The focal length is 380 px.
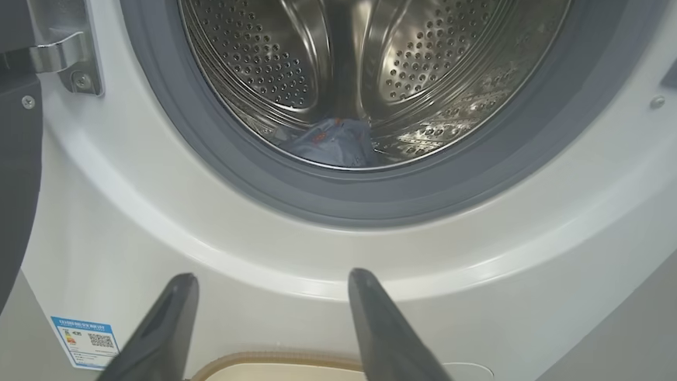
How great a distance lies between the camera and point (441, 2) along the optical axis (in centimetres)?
55.8

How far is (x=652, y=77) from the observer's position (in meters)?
0.281

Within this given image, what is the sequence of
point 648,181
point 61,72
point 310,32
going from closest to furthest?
point 61,72 → point 648,181 → point 310,32

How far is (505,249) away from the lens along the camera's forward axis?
0.362m

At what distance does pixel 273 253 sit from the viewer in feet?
1.146

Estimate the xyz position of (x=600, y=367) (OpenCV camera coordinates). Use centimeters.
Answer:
(42.2, 28.7, 65.3)

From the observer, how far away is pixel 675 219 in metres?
0.338

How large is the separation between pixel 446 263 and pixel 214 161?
0.758 feet

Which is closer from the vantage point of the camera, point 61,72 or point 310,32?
point 61,72

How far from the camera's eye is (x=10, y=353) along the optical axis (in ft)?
1.424

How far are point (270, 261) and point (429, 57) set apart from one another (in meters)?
0.410

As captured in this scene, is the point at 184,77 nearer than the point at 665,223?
Yes

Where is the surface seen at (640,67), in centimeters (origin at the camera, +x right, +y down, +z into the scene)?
(19.6, -8.0, 27.7)

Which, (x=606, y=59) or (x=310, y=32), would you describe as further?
(x=310, y=32)

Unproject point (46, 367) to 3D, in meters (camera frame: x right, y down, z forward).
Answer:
(-0.376, 0.229, 0.433)

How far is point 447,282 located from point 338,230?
0.118 m

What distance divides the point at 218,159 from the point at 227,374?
23.8cm

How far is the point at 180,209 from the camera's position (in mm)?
310

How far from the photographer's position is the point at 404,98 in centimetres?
63.3

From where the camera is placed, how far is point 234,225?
1.071 feet

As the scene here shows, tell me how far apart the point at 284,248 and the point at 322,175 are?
75 millimetres

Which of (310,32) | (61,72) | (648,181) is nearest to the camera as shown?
(61,72)

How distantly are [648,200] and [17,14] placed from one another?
0.438 meters
